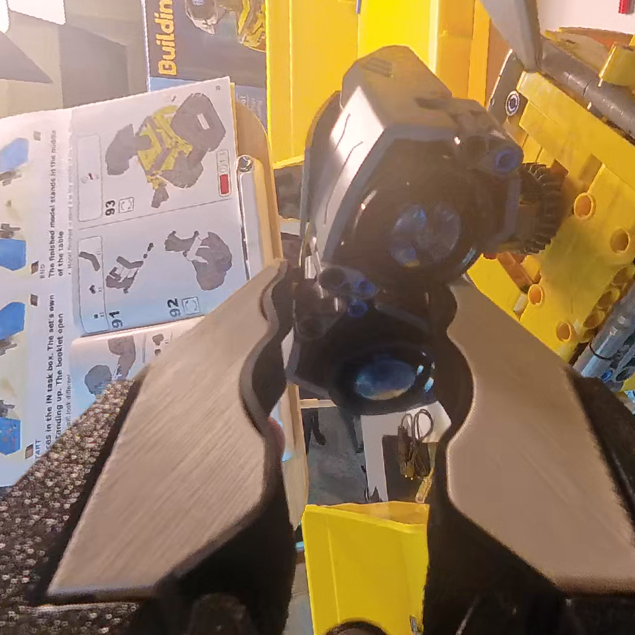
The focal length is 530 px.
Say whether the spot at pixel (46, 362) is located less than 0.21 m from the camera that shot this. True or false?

false

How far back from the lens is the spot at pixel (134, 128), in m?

around 0.422 m

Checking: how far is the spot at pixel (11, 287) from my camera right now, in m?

around 0.417 m

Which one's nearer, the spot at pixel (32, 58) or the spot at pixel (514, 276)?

the spot at pixel (514, 276)

